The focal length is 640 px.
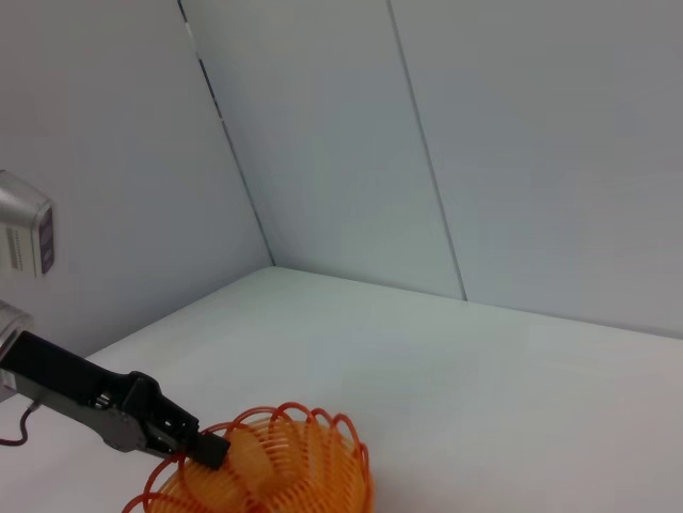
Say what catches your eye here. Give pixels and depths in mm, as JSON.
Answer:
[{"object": "basket", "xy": [278, 476], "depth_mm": 410}]

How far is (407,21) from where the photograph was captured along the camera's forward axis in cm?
49.7

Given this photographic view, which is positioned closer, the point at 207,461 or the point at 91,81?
the point at 207,461

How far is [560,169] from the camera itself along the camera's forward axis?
0.449m

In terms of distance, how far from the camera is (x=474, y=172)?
0.515 m

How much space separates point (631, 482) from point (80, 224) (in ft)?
2.165

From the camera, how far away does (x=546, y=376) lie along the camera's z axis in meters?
0.456

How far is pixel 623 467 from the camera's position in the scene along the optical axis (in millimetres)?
355

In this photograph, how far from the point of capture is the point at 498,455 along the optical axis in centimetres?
39.4

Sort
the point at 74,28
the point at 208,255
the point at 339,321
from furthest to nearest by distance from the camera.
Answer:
the point at 208,255, the point at 74,28, the point at 339,321

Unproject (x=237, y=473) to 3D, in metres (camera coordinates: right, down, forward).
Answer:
(-0.070, 0.136, 0.409)

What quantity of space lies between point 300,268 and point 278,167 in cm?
15.1

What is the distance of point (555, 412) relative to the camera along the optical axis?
417 mm

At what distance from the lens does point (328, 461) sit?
399 mm

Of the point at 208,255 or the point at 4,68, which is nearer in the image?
the point at 4,68

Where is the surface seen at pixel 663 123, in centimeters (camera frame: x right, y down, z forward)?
(18.2, -7.8, 37.8)

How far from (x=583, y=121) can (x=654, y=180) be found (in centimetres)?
5.7

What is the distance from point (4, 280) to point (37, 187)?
0.112 m
